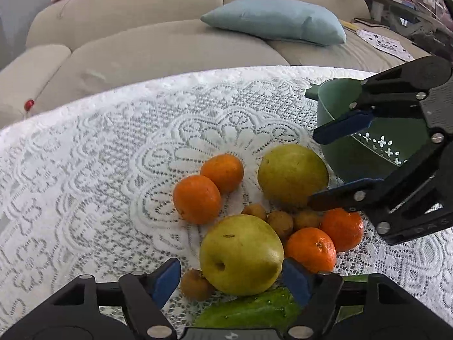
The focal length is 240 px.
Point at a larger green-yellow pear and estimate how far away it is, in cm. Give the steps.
Position in the image: (241, 253)
Endpoints: (212, 227), (271, 285)
Size in pixels = √((271 - 212)² + (285 - 227)²) = 83 px
True size ≈ 5.9 cm
Depth = focal length · true size / size in pixels = 240 · 5.9 / 83 = 17.1 cm
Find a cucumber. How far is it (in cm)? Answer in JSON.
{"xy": [275, 308], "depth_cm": 15.3}
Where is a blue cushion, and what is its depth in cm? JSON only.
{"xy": [266, 18], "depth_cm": 55.0}
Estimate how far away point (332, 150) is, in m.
0.234
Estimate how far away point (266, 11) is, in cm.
54.4
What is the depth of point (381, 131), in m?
0.317
